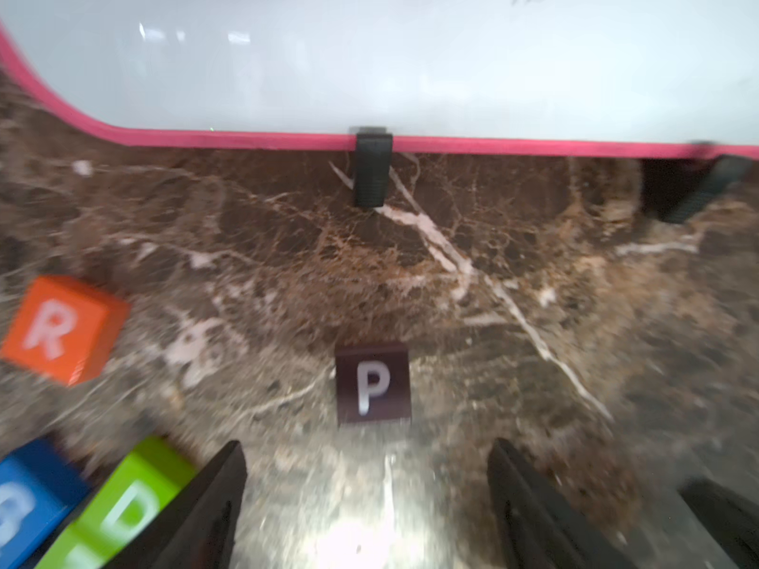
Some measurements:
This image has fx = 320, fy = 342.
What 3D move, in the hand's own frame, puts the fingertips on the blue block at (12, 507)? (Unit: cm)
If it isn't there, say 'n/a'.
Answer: 12.8 cm to the left; 3.4 cm down; 0.5 cm forward
